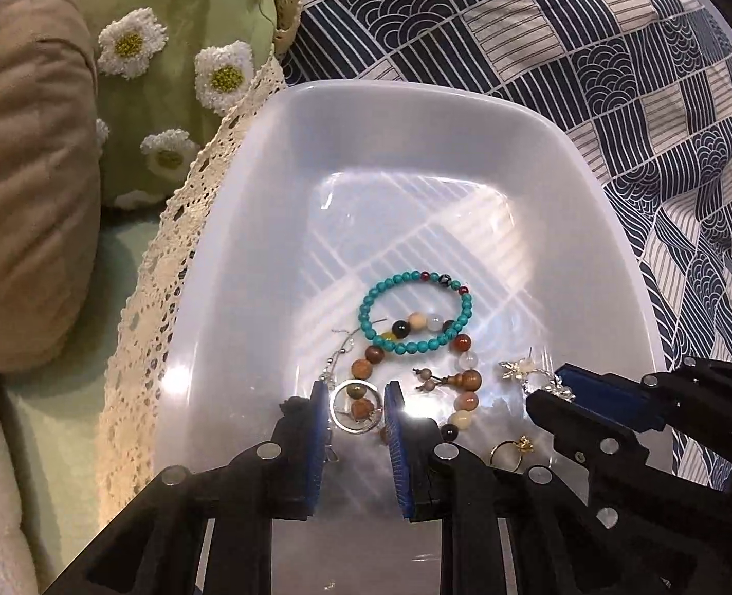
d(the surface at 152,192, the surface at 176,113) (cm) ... 7.4
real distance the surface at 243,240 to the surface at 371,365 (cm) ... 8.7
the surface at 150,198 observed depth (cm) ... 19.4
